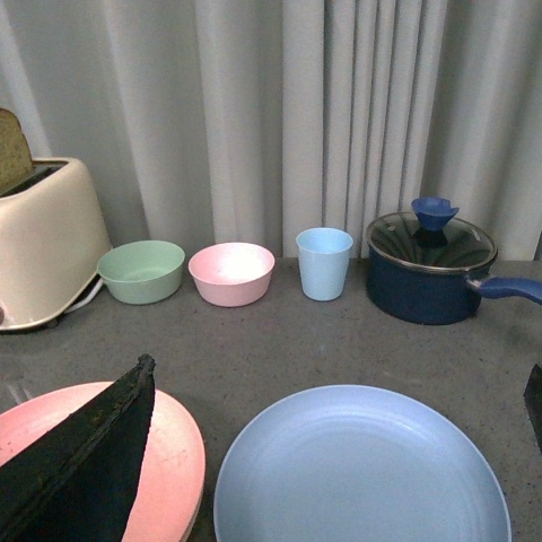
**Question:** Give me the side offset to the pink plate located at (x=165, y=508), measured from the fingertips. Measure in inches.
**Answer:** Estimate: 4.4 in left.

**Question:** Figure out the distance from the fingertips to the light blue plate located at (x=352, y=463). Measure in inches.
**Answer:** I'd put it at 12.8 in.

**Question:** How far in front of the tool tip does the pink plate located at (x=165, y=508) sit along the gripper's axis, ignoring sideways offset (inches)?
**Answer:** Roughly 5.3 in.

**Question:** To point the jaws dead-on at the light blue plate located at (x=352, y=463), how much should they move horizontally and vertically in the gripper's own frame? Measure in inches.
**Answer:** Move 1.5 in right and 10.5 in down.

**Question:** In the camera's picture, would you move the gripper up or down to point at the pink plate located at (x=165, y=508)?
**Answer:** Down, in the camera frame.

